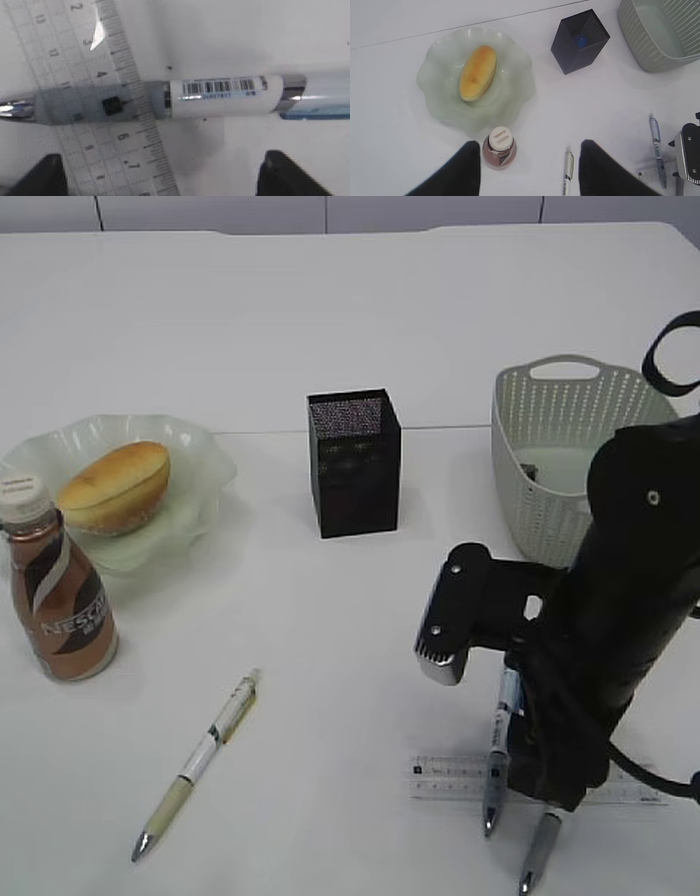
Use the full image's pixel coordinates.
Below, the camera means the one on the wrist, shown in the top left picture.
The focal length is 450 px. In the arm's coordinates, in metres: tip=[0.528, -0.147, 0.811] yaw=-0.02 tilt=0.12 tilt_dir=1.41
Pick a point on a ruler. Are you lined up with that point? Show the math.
Ruler: pixel (90, 79)
Spot straight below the gripper: (158, 138)
Offset right in the picture ≈ -0.019 m
Offset up in the picture ≈ 0.019 m
Picture right, in the arm's axes = (cos(yaw), sin(yaw)) = (cos(-0.02), sin(-0.02)) = (1.000, -0.020)
Picture up, in the arm's axes = (-sin(yaw), cos(yaw)) = (0.020, 1.000)
Move = offset right × picture right + offset up × picture up = -0.019 × (1.000, -0.020) + 0.019 × (0.020, 1.000) = (-0.019, 0.019) m
Goal = tip + move = (0.528, -0.147) + (-0.019, 0.019) = (0.509, -0.128) m
Distance to move = √((-0.019)² + 0.019²) = 0.027 m
Lined up (within 0.02 m)? 0.027 ≥ 0.02, so no
